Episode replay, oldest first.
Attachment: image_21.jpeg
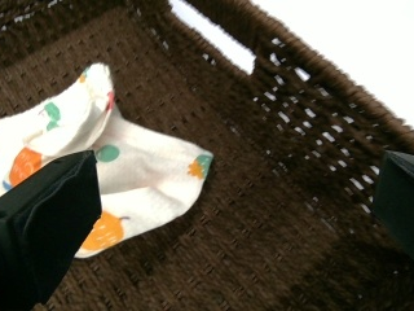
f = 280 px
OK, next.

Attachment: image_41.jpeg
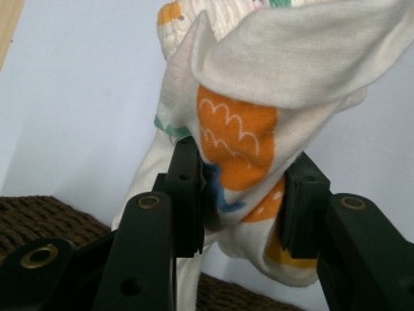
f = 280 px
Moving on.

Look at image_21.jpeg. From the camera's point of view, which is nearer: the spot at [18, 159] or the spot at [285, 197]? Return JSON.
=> {"estimate": "spot at [18, 159]"}
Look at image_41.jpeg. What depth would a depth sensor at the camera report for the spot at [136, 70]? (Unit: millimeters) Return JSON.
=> {"estimate_mm": 282}
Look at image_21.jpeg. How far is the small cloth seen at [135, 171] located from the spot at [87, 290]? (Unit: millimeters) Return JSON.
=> {"estimate_mm": 87}
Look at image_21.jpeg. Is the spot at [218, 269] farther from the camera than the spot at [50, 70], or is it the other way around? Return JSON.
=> {"estimate": "spot at [50, 70]"}
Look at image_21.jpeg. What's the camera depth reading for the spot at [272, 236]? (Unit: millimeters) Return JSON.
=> {"estimate_mm": 203}
